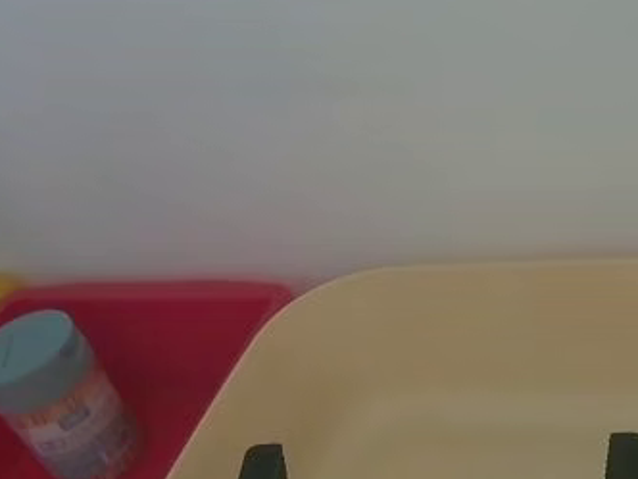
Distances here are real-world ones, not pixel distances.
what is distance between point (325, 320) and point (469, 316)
2.6 inches.
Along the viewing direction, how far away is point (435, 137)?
12.2 inches.
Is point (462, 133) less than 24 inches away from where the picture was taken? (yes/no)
Yes.
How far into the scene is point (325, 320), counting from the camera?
13.5 inches.
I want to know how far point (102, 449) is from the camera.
14.7 inches.
